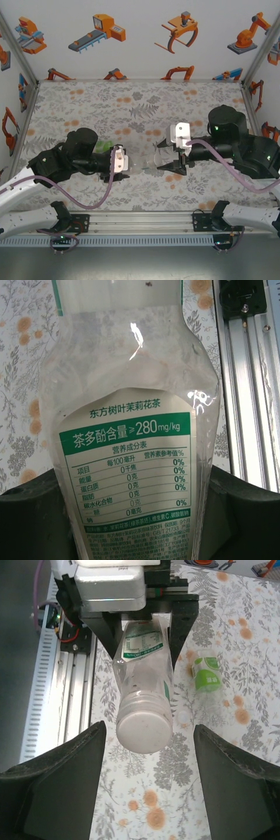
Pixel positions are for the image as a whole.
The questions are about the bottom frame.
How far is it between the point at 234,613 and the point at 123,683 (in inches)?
24.68

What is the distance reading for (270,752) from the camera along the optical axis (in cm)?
56.3

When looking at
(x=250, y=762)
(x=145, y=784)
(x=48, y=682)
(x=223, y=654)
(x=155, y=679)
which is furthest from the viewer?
(x=223, y=654)

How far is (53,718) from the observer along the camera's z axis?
20.01 inches

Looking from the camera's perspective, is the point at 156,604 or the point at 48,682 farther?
the point at 48,682

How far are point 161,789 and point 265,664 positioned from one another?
46.0 centimetres

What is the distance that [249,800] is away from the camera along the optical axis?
0.07m

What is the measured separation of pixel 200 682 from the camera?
54.2 cm

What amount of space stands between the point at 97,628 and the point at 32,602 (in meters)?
0.48

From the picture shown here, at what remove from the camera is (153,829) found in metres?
0.47

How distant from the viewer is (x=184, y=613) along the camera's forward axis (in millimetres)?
190

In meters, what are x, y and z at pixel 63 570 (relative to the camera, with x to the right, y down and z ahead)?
(-0.142, -0.239, 0.428)

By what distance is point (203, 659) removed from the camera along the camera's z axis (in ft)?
1.80

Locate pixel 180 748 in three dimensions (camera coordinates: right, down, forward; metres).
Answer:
(0.095, 0.113, 0.530)

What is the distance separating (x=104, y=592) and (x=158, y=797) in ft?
1.47

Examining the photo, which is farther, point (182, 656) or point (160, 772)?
point (182, 656)

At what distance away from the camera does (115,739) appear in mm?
515
